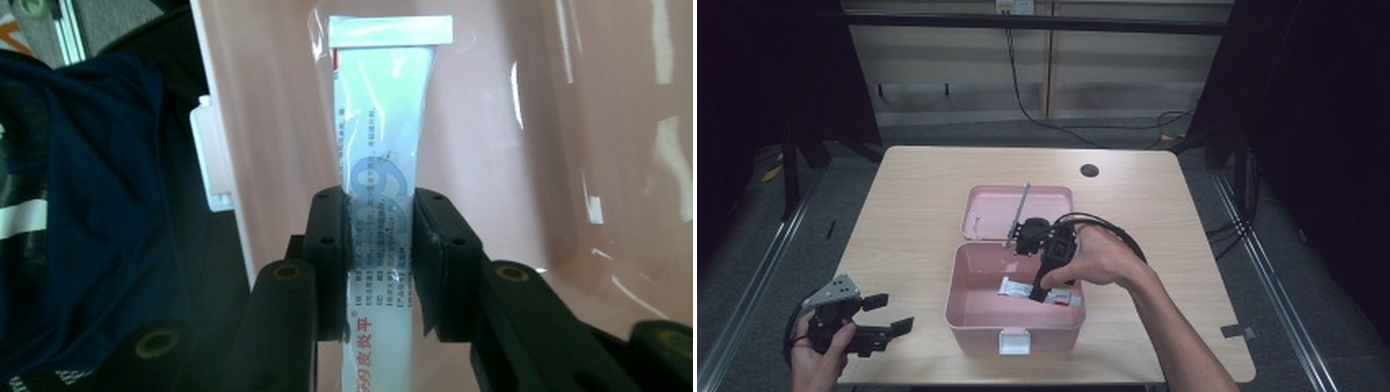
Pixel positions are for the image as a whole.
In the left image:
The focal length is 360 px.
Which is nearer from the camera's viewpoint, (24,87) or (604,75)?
(604,75)

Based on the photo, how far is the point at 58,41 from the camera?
114.7cm

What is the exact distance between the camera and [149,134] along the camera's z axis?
325 millimetres

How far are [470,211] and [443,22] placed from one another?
0.541ft

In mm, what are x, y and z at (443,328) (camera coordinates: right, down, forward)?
(21, 29, 78)

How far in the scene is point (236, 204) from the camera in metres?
0.128

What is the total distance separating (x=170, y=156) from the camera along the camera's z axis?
331mm

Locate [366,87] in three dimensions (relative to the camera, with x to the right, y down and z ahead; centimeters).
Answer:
(0.5, -2.7, 9.0)

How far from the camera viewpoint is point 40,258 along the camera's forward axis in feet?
1.020

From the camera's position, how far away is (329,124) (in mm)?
235

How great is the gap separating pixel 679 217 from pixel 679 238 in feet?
0.039

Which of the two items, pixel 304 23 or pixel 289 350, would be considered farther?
pixel 304 23

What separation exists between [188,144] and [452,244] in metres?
0.329

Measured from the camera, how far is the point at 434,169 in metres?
0.232

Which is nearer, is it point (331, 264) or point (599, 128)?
point (331, 264)

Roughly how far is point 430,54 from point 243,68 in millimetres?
87

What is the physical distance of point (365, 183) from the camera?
3.72 inches
